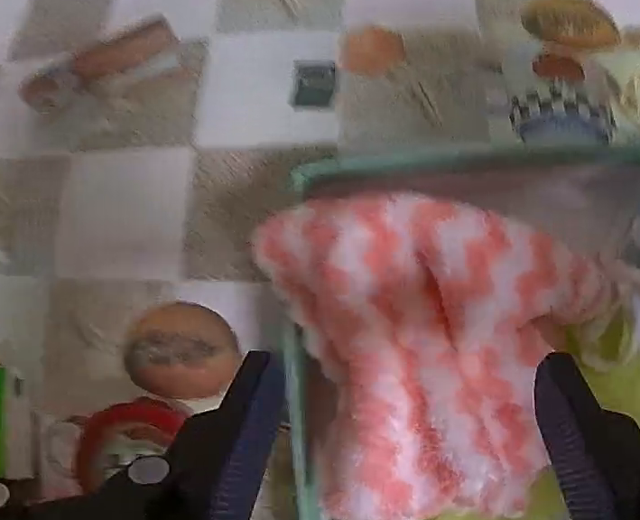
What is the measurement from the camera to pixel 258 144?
241 mm

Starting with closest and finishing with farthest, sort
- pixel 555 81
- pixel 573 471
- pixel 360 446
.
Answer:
pixel 573 471 < pixel 360 446 < pixel 555 81

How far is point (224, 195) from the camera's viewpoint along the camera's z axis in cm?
23.7

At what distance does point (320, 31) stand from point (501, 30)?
0.09m

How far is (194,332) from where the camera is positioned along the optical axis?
0.729 ft

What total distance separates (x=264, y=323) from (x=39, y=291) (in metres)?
0.11

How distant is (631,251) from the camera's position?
0.600 ft

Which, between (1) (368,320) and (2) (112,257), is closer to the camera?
(1) (368,320)

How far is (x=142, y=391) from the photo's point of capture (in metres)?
0.22

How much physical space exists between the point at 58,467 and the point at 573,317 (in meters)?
0.22

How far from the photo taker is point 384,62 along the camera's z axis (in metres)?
0.25

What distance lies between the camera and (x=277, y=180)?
23.6 cm

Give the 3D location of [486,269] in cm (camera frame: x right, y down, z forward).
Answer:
(4.8, 0.3, 15.4)

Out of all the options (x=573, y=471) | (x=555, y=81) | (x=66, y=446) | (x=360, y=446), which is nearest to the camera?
(x=573, y=471)

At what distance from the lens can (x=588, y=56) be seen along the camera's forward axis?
23.7 centimetres

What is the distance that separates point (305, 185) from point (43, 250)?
0.441 ft

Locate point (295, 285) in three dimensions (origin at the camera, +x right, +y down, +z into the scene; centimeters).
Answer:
(-0.8, 0.8, 17.3)

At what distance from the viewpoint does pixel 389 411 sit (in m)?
0.16

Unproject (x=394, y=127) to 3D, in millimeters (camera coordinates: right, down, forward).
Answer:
(32, -58, 237)

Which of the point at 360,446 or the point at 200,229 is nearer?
the point at 360,446

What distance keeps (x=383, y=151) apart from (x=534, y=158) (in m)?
0.07

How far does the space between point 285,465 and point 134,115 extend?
0.17 meters
